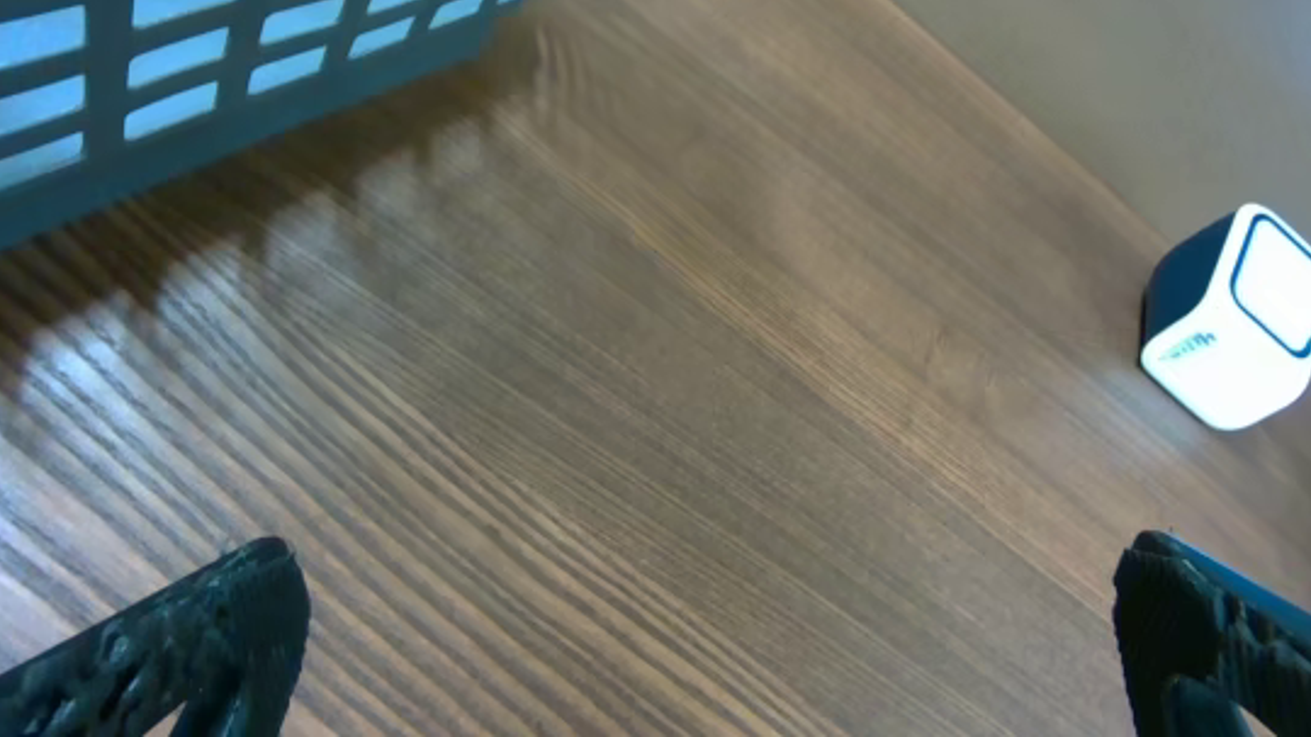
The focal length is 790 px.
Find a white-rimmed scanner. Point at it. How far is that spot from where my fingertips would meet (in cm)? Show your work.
Where the fingertips would meet: pixel (707, 580), depth: about 9.5 cm
White-rimmed scanner: pixel (1239, 290), depth: about 48.5 cm
Ahead = object depth - fingertip depth = 48.5 - 9.5 = 39.0 cm
Right of the fingertips: about 32.6 cm
Down from the fingertips: about -4.0 cm
Total distance = sqrt(ahead^2 + right^2 + down^2) = sqrt(39.0^2 + 32.6^2 + (-4.0)^2) = 51.0 cm
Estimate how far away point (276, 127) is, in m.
0.28
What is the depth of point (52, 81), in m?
0.19
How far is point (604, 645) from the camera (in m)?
0.25
